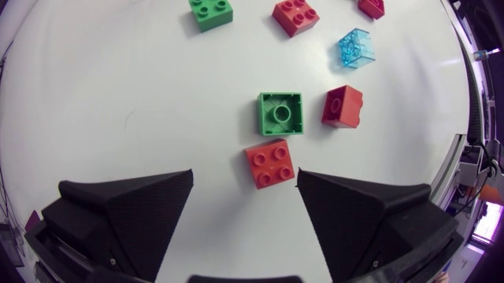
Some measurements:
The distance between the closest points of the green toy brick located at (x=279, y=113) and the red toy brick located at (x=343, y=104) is 1 inch.
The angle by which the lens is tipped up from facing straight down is 8°.
